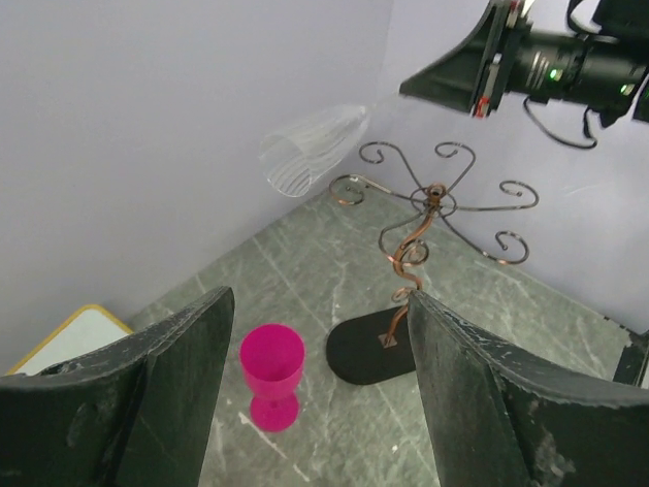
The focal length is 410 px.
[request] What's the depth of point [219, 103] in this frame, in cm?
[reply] Close to 64 centimetres.
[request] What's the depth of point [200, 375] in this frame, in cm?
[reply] Close to 11 centimetres.
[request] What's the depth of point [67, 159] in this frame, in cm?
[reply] Close to 50 centimetres.
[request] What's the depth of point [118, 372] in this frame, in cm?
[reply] Close to 7 centimetres.
